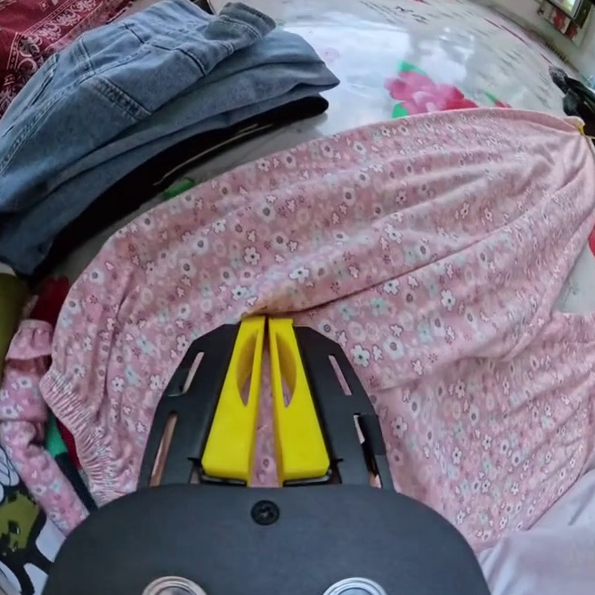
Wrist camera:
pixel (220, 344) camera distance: 95 mm
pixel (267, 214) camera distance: 150 mm
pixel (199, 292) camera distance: 148 mm
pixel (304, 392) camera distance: 81 mm
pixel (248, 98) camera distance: 143 mm
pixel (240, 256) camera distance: 150 mm
